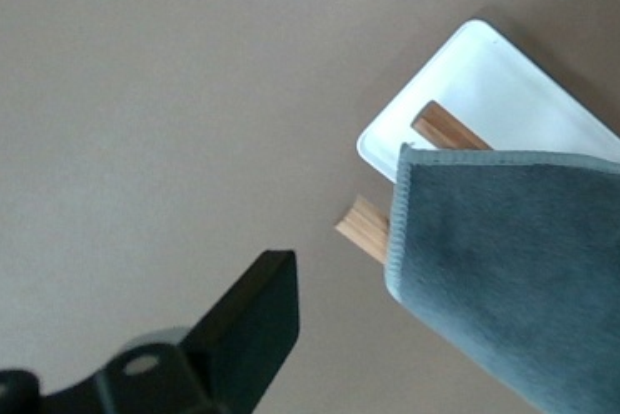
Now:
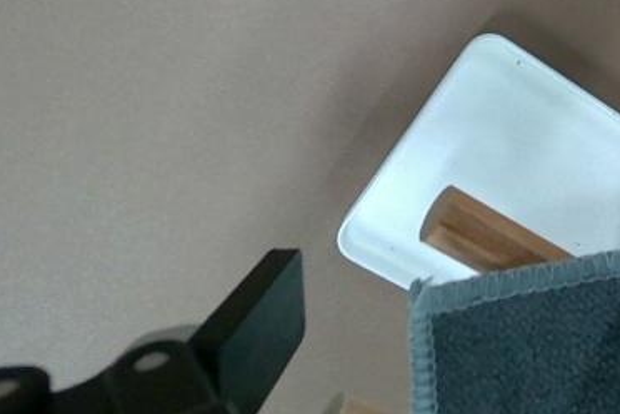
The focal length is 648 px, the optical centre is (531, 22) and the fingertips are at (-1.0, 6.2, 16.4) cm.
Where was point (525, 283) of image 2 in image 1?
[465, 159]
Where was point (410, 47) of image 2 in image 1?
[424, 21]
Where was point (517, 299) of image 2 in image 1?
[459, 166]
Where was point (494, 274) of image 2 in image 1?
[448, 151]
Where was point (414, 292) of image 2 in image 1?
[403, 151]
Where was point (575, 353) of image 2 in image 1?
[488, 201]
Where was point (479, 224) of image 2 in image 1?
[445, 123]
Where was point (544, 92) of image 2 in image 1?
[510, 64]
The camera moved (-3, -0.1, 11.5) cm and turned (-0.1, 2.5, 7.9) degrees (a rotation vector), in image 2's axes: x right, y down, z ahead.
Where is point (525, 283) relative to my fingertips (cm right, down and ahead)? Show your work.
In image 1: (465, 159)
Lens distortion: small
Without the rotation = (465, 159) rotated by (0.1, -2.5, -7.9) degrees = (456, 168)
Parallax in y = 168 - 283 = -115 px
Pixels from centre = 168 - 22 = 146 px
Depth = (focal length * move down - pixels from centre * move ahead) / parallax = (648 * (-0.1) - 146 * 11.5) / (-115) = (-64.8 - 1679) / (-115) = -1743.8 / (-115) = 15.2 cm
Right of the camera = (x - centre x) * depth / focal length = (525 - 531) * 15.2 / 648 = -0.1 cm
Down from the camera = (y - centre y) * depth / focal length = (283 - 22) * 15.2 / 648 = 6.1 cm
From the fingertips = (right, down, depth) - fingertips = (-0.1, 6.1, 15.2) - (-1.0, 6.2, 16.4) = (0.9, -0.1, -1.2) cm
Would closing now pinch that exact spot? yes
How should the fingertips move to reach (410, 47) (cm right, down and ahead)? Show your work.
In image 1: (424, 21)
Lens distortion: small, but the shift is too small to rely on once the turn is undone
Depth ≈ 24.9 cm
Right of the camera = (x - centre x) * depth / focal length = (410 - 531) * 24.9 / 648 = -4.6 cm
Down from the camera = (y - centre y) * depth / focal length = (47 - 22) * 24.9 / 648 = 1.0 cm
From the fingertips = (right, down, depth) - fingertips = (-4.6, 1.0, 24.9) - (-1.0, 6.2, 16.4) = (-3.6, -5.2, 8.5) cm
Would closing now pinch that exact spot? no
